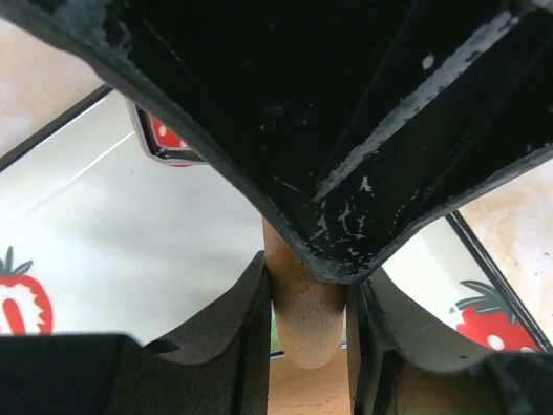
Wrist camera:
Guess how far pixel [362, 132] is from the lens. Use metres. Reply in plain English. From the lens, pixel [362, 132] is about 0.066 meters away.
depth of pixel [355, 295]
Use metres. Reply in plain English. Measured from the camera, pixel [355, 295] is 0.118 meters away.
How far back from the lens is pixel [325, 303] in metres? Reply in plain English. As far as I can tell, pixel [325, 303] is 0.126 meters from the camera.
Please identify which of pixel [155, 183] and pixel [285, 195] is nearest the camera. Reply in plain English. Looking at pixel [155, 183] and pixel [285, 195], the camera sits closer to pixel [285, 195].
I want to know how far pixel [232, 384] is from the camera. Use metres. Reply in plain English. Pixel [232, 384] sits 0.065 meters from the camera.
Range to pixel [404, 344] in metres? Reply in plain English. The photo places pixel [404, 344] at a depth of 0.077 meters.
How far would I have to move to get from pixel [362, 132] to pixel [404, 344] in a straight line in metres? Reply in plain English. The distance from pixel [362, 132] to pixel [404, 344] is 0.038 meters.
